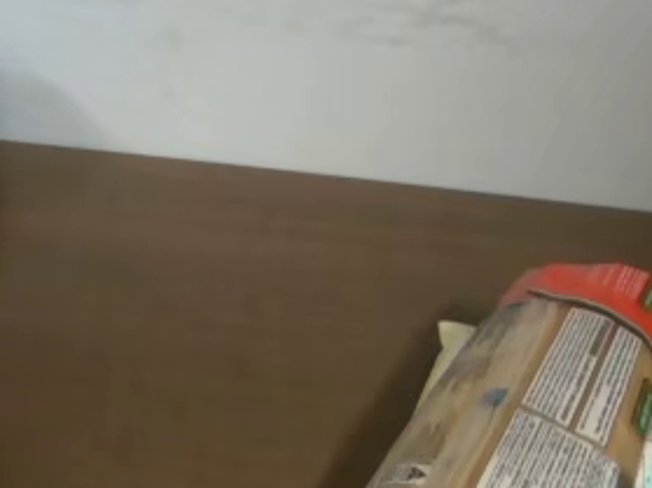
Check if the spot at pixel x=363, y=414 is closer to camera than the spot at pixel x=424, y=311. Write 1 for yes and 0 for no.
1

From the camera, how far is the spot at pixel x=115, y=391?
36.1 cm

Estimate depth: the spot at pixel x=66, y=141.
61.3 cm

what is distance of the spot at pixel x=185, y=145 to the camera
62.0 cm

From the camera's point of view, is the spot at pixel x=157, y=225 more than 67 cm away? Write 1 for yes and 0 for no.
0

